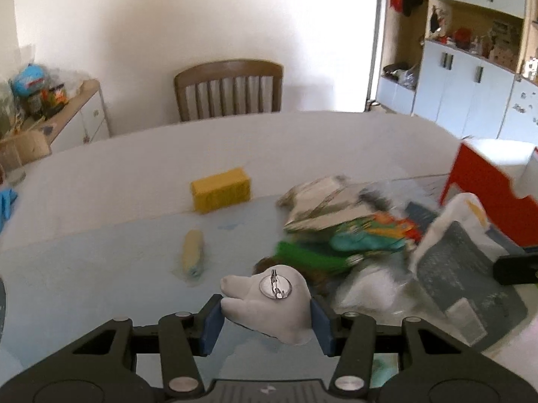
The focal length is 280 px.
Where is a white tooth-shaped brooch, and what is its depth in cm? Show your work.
Location: (270, 303)
Opposite edges: (265, 270), (266, 335)
Apparent size = √((266 - 265)² + (335 - 270)²) = 65 px
Actual size ≈ 3.6 cm
Depth = focal length × actual size / apparent size = 280 × 3.6 / 65 = 15.5 cm
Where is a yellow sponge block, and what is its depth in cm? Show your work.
Location: (222, 194)
Opposite edges: (192, 199), (250, 182)
Apparent size = √((250 - 192)² + (199 - 182)²) = 60 px
Actual size ≈ 7.4 cm
Depth = focal length × actual size / apparent size = 280 × 7.4 / 60 = 34.5 cm
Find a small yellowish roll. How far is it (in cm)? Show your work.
Location: (193, 258)
Opposite edges: (180, 254), (204, 254)
Apparent size = 204 - 180 = 24 px
Actual size ≈ 2.4 cm
Depth = focal length × actual size / apparent size = 280 × 2.4 / 24 = 28.0 cm
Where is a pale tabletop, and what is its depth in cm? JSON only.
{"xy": [100, 254], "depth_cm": 29.0}
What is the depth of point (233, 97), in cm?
110.6
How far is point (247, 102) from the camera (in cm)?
113.5
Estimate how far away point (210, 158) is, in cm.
44.1
